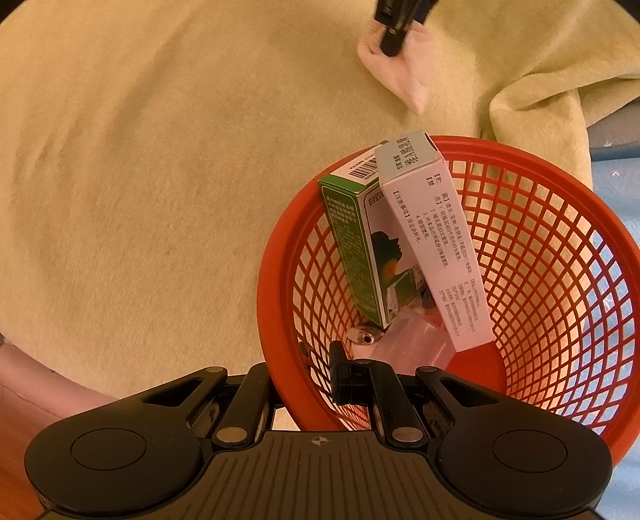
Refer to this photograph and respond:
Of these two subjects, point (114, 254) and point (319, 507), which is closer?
point (319, 507)

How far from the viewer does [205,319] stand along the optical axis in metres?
0.20

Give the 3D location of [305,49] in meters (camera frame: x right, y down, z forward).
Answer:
(-0.001, -0.197, 0.208)

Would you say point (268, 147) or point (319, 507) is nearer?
point (319, 507)

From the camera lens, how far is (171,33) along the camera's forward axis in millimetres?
161

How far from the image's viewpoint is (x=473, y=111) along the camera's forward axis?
27.4 centimetres

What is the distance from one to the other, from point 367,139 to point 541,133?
0.25 metres

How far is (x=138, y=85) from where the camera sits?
0.16 meters

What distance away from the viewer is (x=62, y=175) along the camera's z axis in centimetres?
15.0

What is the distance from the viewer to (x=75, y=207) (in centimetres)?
15.9

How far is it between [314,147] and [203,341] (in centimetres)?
17.2

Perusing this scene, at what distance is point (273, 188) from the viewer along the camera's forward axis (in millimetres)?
216

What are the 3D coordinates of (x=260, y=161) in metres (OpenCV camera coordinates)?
(-0.034, -0.085, 0.210)

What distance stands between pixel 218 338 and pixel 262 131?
158 mm

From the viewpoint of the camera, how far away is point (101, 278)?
173 millimetres

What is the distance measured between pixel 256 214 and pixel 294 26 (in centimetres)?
18.1

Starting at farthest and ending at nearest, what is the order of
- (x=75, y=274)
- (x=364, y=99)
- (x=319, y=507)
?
(x=364, y=99) > (x=75, y=274) > (x=319, y=507)

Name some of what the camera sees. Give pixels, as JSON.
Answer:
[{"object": "green box", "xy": [352, 244]}, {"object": "red mesh basket", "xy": [279, 280]}, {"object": "white box", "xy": [435, 248]}]
